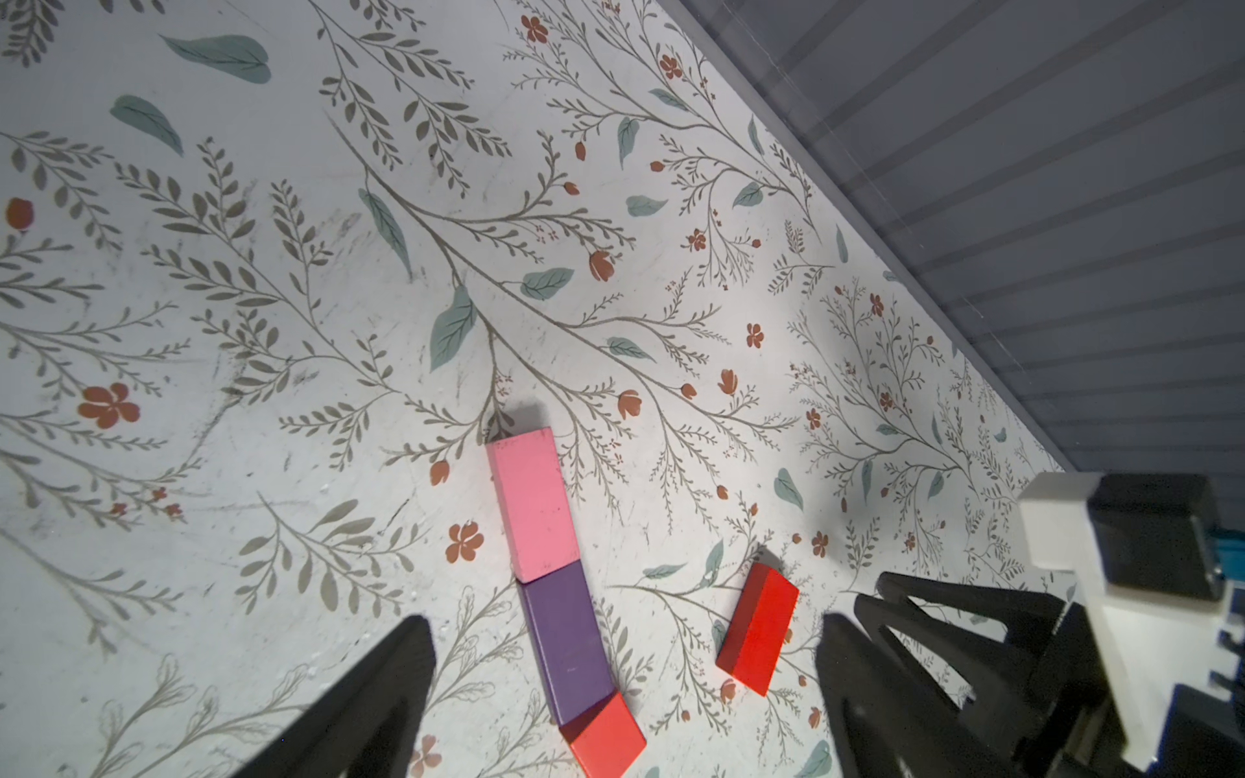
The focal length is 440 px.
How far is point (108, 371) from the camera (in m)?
0.15
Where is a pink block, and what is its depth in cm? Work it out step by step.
Position in the image: (529, 484)
Edges: (501, 513), (566, 498)
Size in pixels = sqrt((566 - 501)**2 + (513 - 498)**2) = 67 px
Actual size ~ 2.9 cm
Distance = focal length * actual size / size in pixels = 440 * 2.9 / 67 = 19.0 cm
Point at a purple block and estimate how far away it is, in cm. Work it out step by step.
Position in the image: (555, 598)
Edges: (548, 573), (586, 710)
Size in pixels = sqrt((586 - 548)**2 + (710 - 573)**2) = 142 px
Actual size ~ 6.0 cm
Distance = focal length * actual size / size in pixels = 440 * 6.0 / 142 = 18.6 cm
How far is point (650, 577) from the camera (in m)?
0.23
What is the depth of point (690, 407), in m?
0.26
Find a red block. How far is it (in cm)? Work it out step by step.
Position in the image: (767, 601)
Edges: (732, 618), (784, 637)
Size in pixels = sqrt((784 - 732)**2 + (637 - 618)**2) = 55 px
Actual size ~ 3.2 cm
Distance = focal length * actual size / size in pixels = 440 * 3.2 / 55 = 25.6 cm
